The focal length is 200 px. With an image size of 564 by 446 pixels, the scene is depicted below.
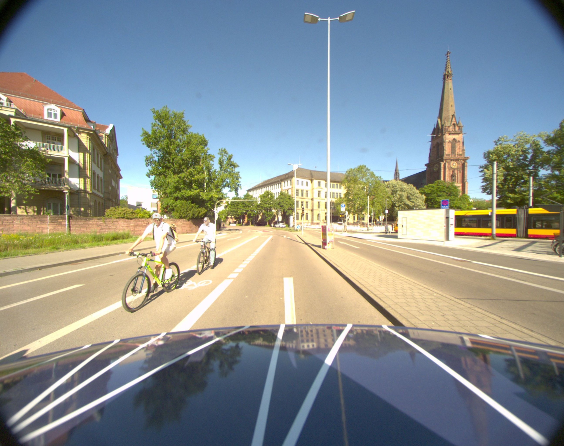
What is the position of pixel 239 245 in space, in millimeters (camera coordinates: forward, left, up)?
(15959, 3543, -1596)

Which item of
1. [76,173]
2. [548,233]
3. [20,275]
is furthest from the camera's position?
[76,173]

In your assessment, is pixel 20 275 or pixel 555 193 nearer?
pixel 20 275

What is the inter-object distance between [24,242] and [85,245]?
8.68 feet

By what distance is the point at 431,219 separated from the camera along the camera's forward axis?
1741 centimetres

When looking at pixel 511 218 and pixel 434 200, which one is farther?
pixel 434 200

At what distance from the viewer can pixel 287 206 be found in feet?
217

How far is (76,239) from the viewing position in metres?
13.6

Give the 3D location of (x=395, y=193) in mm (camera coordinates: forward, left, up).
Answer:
(67154, -38101, 10732)

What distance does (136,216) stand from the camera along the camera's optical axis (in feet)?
79.4

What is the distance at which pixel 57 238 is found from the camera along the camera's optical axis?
42.8 ft

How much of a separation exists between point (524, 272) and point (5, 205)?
4826cm

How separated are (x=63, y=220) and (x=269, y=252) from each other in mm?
22445

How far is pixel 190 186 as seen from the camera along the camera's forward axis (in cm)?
3201

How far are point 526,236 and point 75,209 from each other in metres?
56.1

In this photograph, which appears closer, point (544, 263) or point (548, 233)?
point (544, 263)

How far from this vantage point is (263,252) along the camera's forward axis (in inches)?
456

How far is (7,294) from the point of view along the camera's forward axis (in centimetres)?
525

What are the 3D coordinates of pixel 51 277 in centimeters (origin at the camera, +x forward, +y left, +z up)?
(689, 807, -182)

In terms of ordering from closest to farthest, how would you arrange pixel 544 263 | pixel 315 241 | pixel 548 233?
pixel 544 263
pixel 315 241
pixel 548 233

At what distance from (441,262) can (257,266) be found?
7805 mm

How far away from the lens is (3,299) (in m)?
4.87

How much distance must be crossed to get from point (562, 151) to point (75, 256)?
65500 millimetres
